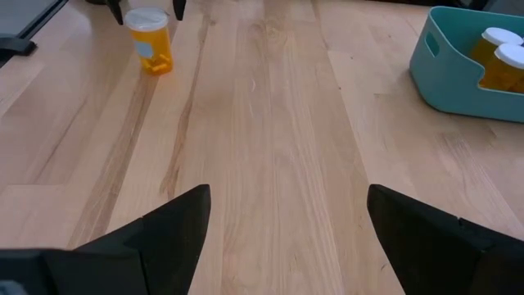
1. A puck slides from the orange medicine bottle near (146, 19) horizontally toward the left border of the image. Will it go over the image's central vertical line?
no
2. Suppose the image were accidentally flipped top-to-bottom. On which side of centre would the teal bin near (446, 74) then be, left or right?
right
